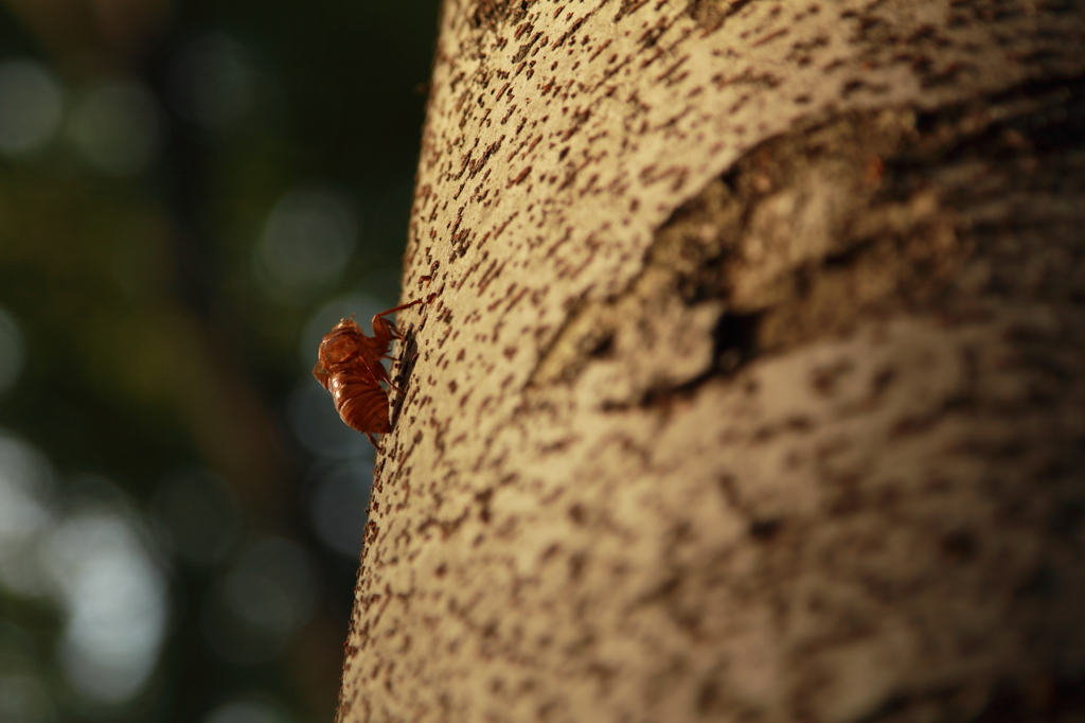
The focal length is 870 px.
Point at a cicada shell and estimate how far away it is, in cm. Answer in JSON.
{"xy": [359, 371], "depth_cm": 20.5}
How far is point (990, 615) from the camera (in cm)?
8.6
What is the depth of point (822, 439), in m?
0.09
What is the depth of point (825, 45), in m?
0.11
